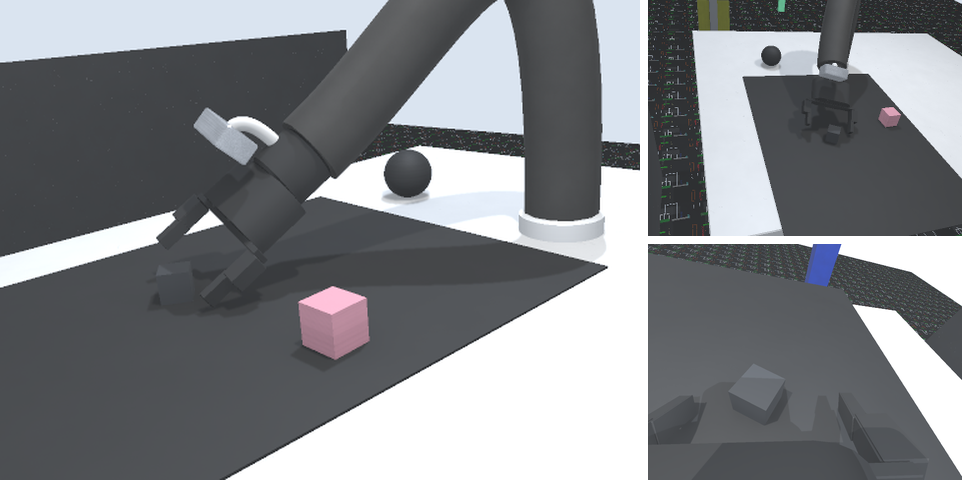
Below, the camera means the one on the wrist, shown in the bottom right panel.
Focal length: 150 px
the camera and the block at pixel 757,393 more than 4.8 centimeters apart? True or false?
true

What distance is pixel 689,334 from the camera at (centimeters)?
Close to 17.0 centimeters.

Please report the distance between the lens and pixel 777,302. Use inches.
Pixel 777,302 sits about 10.1 inches away.

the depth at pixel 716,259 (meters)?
2.101 meters or so.

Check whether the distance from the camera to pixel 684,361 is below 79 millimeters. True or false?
false

